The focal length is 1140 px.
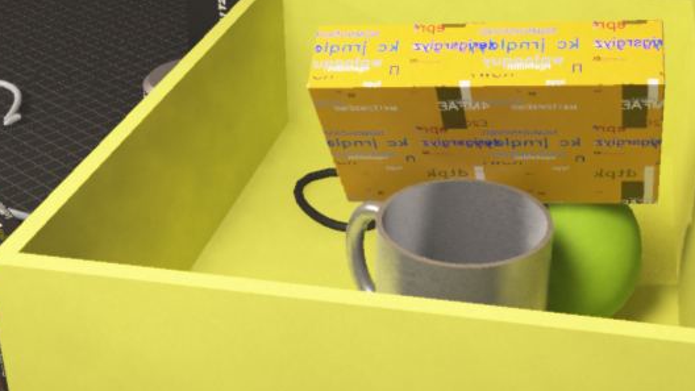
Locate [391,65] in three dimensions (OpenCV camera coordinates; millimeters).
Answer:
(20, -60, 520)

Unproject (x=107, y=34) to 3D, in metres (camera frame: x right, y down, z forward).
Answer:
(-0.214, -0.143, 1.029)

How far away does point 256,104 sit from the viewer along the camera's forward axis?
77.2 centimetres

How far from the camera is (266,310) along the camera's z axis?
448 mm

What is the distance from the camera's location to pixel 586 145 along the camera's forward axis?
53.1 cm

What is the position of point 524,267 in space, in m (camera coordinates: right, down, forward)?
(0.079, 0.032, 0.505)

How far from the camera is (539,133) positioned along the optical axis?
528 mm

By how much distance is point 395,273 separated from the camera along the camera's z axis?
0.516 m

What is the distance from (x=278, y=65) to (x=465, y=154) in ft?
0.964

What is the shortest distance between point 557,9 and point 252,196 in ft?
0.792

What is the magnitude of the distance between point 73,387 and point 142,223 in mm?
129

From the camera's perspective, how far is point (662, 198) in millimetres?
745

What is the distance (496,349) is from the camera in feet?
1.417

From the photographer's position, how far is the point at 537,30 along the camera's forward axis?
0.514 meters

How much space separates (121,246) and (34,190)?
22.1 cm

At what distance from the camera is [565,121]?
51.8cm
